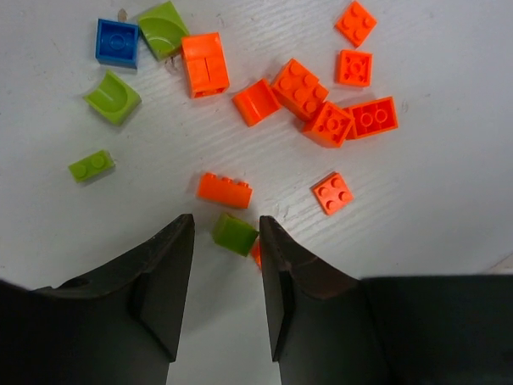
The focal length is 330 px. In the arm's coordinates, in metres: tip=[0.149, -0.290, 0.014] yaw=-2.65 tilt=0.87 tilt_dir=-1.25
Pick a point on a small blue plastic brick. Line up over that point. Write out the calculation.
Small blue plastic brick: pixel (116, 37)
Going straight down, the gripper lands at: (230, 222)
Error right in the picture ≈ -0.047 m
Error up in the picture ≈ 0.078 m
Picture right, in the arm's axes = (cos(yaw), sin(yaw)) = (cos(-2.65), sin(-2.65)) = (-0.882, -0.472)
Picture up, in the arm's axes = (-sin(yaw), cos(yaw)) = (0.472, -0.882)
Move = error right × picture right + error up × picture up = -0.047 × (-0.882, -0.472) + 0.078 × (0.472, -0.882) = (0.078, -0.047) m
Target = tip + move = (0.149, -0.290) + (0.078, -0.047) = (0.227, -0.337) m
Distance to move = √(0.078² + (-0.047)²) = 0.091 m
Lined up already (within 0.02 m)? 0.091 ≥ 0.02, so no
